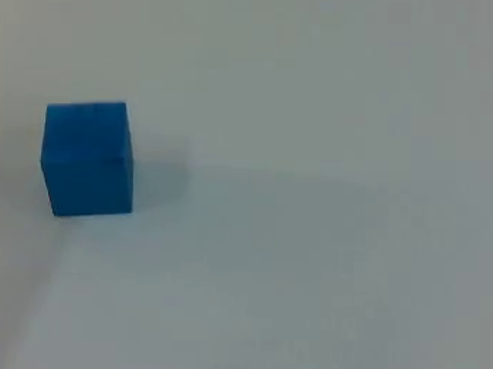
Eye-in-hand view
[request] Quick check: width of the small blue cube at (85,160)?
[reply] 5.1 cm.
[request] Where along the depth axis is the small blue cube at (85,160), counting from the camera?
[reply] 48.1 cm.
